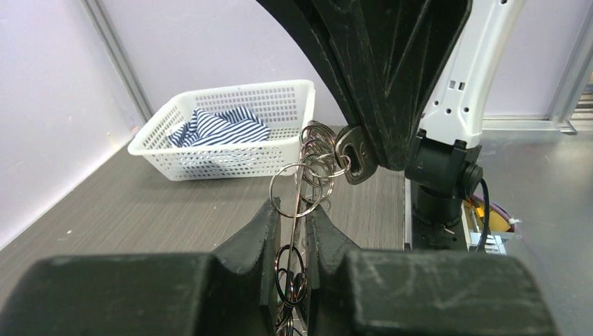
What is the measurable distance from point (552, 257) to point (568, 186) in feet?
0.524

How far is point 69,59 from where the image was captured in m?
0.678

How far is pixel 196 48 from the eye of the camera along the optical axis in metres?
0.733

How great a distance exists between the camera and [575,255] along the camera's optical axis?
385 millimetres

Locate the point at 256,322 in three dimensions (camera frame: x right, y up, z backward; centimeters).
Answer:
(-0.9, -3.3, -6.6)

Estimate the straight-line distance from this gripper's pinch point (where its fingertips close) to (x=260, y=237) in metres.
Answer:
0.057

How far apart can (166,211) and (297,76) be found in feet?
1.354

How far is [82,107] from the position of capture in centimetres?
71.5

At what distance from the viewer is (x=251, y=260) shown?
0.074 m

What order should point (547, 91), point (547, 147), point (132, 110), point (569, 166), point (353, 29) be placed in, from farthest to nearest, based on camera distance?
point (132, 110) > point (547, 91) > point (547, 147) > point (569, 166) > point (353, 29)

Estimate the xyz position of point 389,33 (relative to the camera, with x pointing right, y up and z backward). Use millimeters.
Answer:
(37, 55, -120)

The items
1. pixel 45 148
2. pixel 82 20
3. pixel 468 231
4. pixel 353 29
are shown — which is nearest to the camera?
pixel 353 29

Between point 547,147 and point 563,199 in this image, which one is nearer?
point 563,199

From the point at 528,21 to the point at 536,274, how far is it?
44.3 cm

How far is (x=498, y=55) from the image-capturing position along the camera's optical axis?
318 mm

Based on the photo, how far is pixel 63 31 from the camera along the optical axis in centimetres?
66.0

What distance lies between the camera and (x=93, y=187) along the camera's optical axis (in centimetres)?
66.4

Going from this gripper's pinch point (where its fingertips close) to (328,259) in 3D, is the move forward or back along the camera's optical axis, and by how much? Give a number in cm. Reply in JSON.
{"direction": "back", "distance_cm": 7.4}

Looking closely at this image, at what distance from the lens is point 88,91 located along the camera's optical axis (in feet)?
2.378

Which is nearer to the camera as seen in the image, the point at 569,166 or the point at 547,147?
the point at 569,166

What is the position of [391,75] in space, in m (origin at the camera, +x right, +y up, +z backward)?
(0.040, 0.040, -0.126)

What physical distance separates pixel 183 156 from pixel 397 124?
1.603 ft

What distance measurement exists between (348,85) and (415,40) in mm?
34

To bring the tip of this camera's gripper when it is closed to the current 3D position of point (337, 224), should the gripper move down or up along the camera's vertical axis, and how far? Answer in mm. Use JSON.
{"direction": "down", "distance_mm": 69}

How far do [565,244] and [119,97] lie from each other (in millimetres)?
978

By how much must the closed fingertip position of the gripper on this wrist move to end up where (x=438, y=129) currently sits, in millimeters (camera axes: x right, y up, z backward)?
(172, 67, -210)
